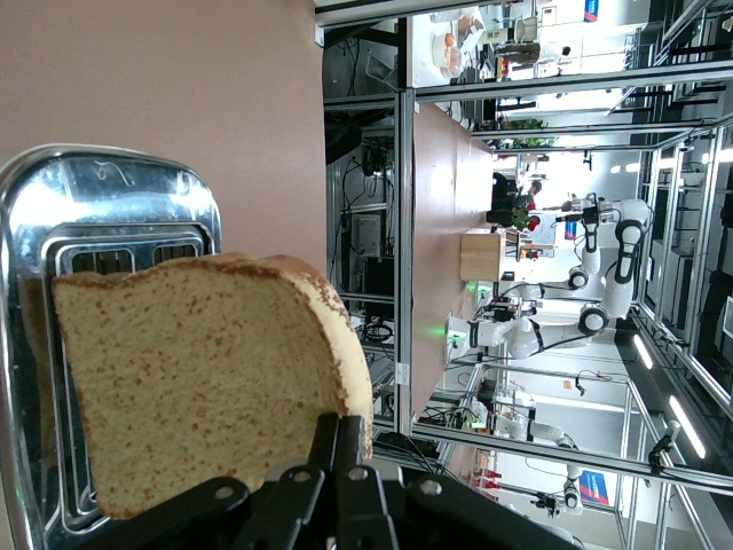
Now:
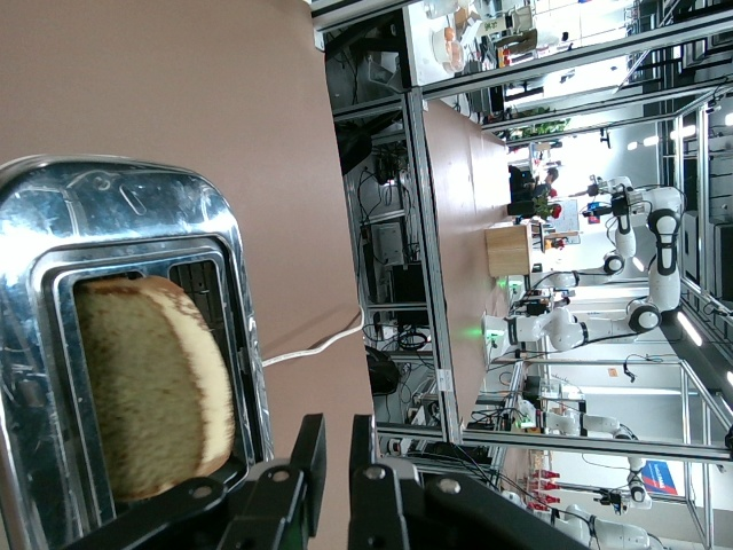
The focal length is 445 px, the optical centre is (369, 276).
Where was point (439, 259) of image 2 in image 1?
[411, 257]
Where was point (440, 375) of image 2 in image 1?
[398, 368]
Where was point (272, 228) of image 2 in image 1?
[251, 212]
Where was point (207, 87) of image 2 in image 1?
[205, 72]
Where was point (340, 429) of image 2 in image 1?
hidden
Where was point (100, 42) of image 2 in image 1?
[108, 22]
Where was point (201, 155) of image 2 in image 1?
[191, 136]
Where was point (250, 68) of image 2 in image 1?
[249, 57]
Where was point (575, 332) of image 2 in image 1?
[531, 342]
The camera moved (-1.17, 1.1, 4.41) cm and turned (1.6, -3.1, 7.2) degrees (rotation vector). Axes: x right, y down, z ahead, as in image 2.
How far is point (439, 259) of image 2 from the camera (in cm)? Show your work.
Match in image 1: (411, 257)
Lens distortion: small
Corrected for the turn = (411, 257) rotated by (-1.6, 3.1, -7.2) degrees = (433, 263)
Parallax in x = 433 - 439 = -6 px, too small to triangulate
Depth by eye: about 147.5 cm
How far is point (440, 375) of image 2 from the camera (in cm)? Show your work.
Match in image 1: (398, 368)
Lens distortion: small
Corrected for the turn = (398, 368) rotated by (-1.6, 3.1, -7.2) degrees = (435, 376)
Parallax in x = 435 - 440 = -5 px, too small to triangulate
Depth by eye: about 156.2 cm
